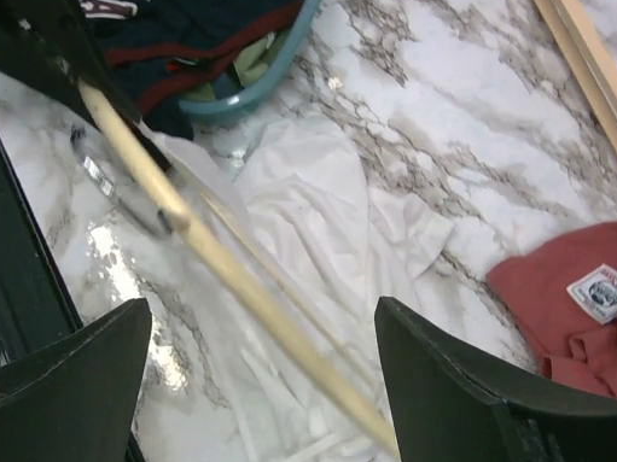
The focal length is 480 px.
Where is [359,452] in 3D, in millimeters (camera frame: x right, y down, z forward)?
(40, 176, 372)

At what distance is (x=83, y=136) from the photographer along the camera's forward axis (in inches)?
18.46

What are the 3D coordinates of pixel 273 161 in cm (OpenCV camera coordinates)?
(-3.3, -6.4, 43.6)

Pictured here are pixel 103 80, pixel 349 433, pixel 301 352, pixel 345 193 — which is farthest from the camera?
pixel 345 193

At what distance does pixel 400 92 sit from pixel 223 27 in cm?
18.1

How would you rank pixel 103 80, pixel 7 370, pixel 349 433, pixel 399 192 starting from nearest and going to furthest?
pixel 7 370
pixel 103 80
pixel 349 433
pixel 399 192

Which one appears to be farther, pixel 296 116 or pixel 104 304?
pixel 296 116

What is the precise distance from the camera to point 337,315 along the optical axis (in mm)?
399

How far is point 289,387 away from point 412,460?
11.40 inches

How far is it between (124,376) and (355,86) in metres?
0.414

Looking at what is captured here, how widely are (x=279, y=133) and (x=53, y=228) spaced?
0.233 metres

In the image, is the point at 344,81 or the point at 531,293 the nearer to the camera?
the point at 531,293

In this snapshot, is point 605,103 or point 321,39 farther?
point 321,39

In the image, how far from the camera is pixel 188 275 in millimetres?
421

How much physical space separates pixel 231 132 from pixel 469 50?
25.4 centimetres

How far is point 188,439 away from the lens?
37.6 centimetres

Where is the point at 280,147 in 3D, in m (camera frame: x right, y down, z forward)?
(-0.026, -0.076, 0.437)

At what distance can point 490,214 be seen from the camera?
43.4cm

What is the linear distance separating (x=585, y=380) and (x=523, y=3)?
1.247 feet

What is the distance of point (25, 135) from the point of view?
471mm

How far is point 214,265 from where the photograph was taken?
211 mm

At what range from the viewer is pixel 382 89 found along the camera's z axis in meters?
0.478

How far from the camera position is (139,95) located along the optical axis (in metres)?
0.379
